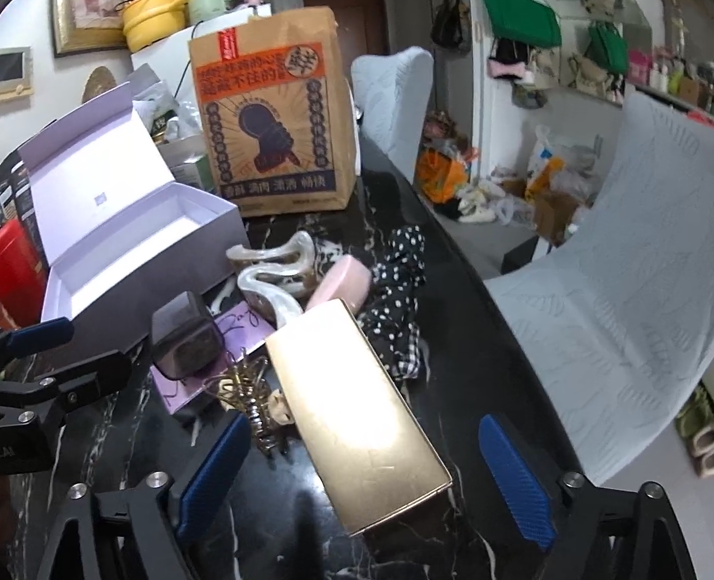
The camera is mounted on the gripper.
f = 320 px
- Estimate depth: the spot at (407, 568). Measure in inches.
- About 4 inches.
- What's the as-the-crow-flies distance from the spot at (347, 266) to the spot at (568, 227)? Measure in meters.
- About 1.49 meters.
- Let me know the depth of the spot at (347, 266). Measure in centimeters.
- About 19 centimeters.
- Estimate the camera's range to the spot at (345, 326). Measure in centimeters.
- About 14 centimeters.
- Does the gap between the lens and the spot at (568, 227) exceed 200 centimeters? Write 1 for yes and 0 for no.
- 0
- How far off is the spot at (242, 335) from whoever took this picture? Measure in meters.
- About 0.20 meters.
